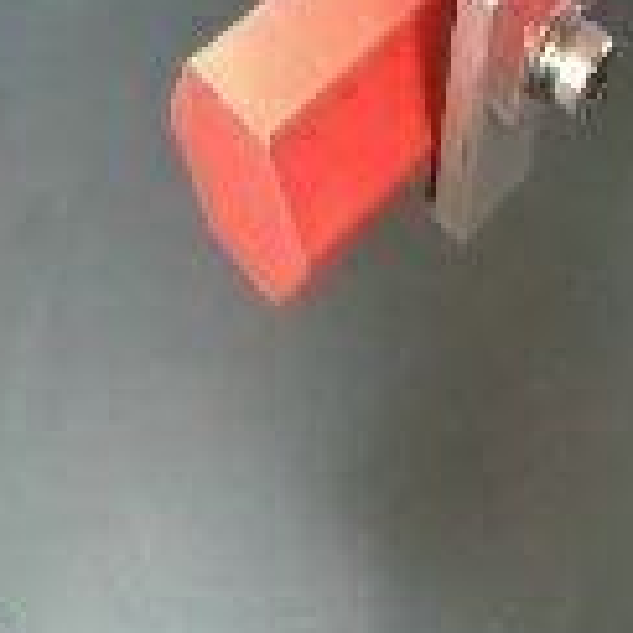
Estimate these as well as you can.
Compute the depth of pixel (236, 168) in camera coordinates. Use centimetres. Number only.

12.9

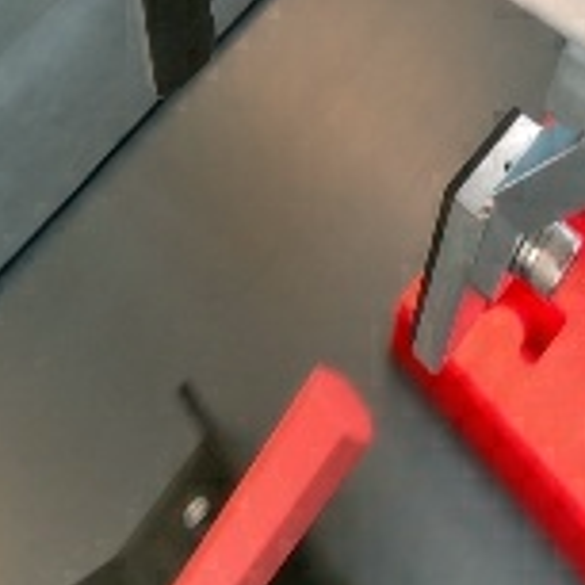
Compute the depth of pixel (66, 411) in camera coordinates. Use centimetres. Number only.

37.2

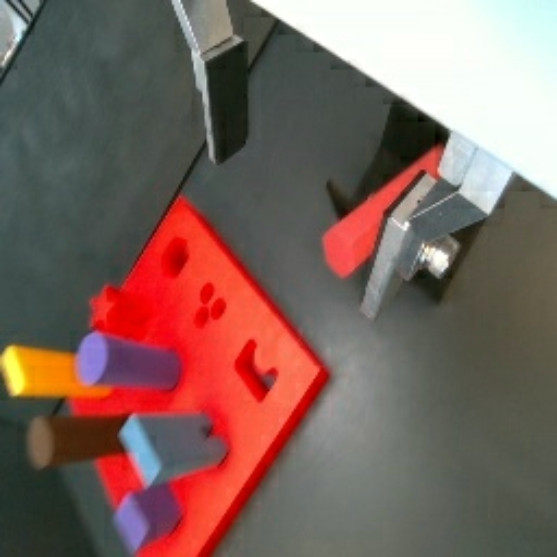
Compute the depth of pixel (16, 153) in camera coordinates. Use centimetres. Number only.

40.3

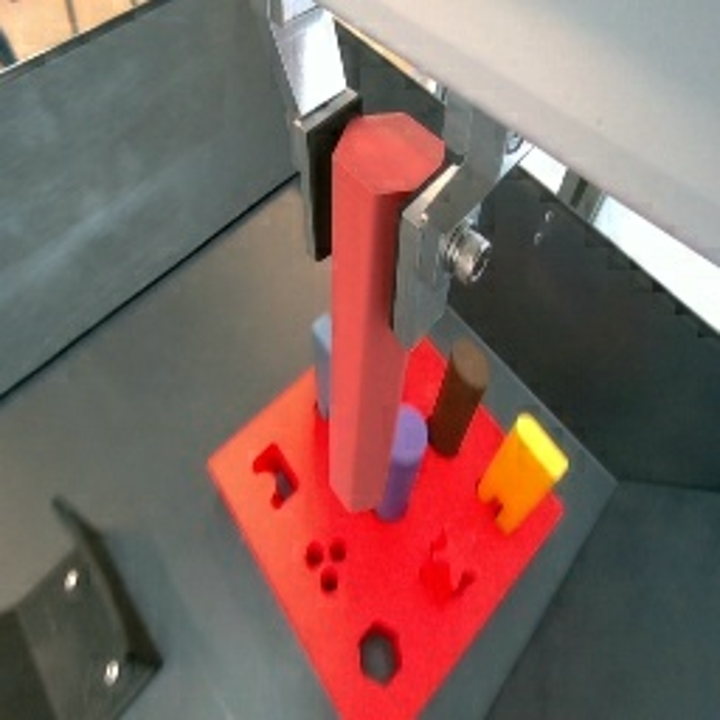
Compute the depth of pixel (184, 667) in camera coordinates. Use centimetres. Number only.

37.6

